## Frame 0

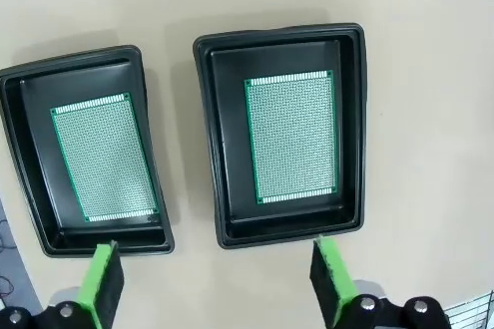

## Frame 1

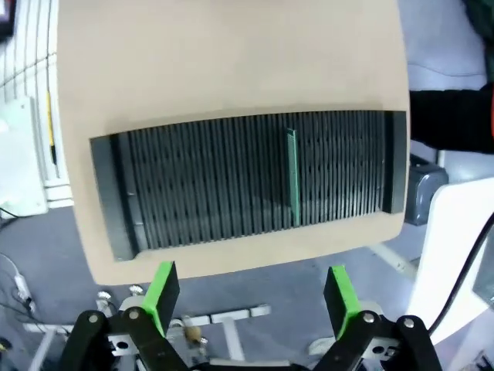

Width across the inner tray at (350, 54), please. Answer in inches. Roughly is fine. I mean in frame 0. Roughly 5in
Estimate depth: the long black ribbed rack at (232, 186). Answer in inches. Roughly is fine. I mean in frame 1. Roughly 16in
